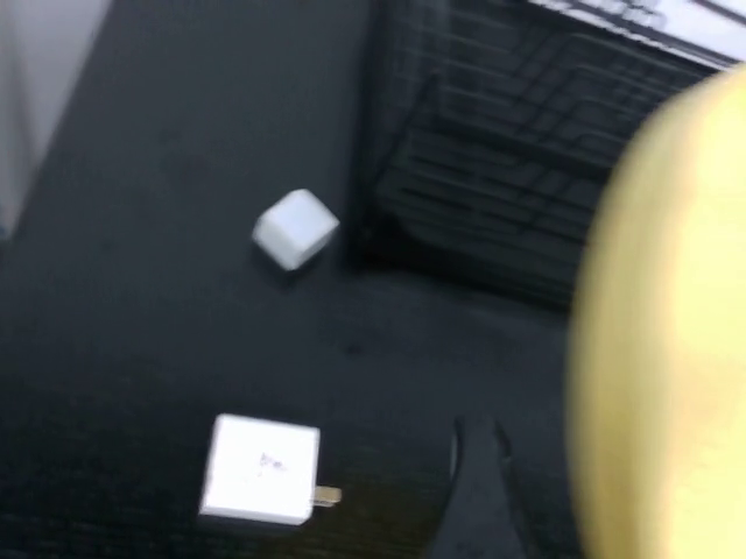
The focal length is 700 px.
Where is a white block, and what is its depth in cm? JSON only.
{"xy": [260, 469], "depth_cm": 36.3}
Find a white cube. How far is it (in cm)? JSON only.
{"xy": [294, 227], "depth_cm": 44.0}
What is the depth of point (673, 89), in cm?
69.1
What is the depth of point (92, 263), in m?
0.419
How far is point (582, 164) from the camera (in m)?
0.395
